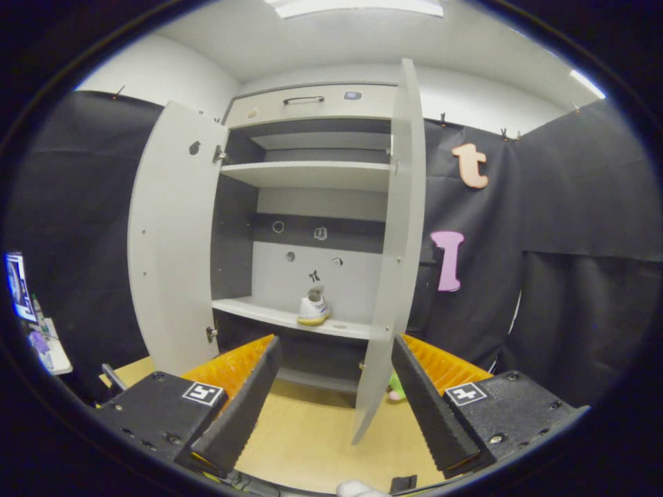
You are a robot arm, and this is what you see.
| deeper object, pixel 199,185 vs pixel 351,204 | Pixel 351,204. |
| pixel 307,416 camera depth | 46.9 cm. |
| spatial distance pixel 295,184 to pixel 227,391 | 70.3 cm. |
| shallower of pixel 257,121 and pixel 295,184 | Pixel 257,121. |
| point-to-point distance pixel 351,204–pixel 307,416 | 79.7 cm. |
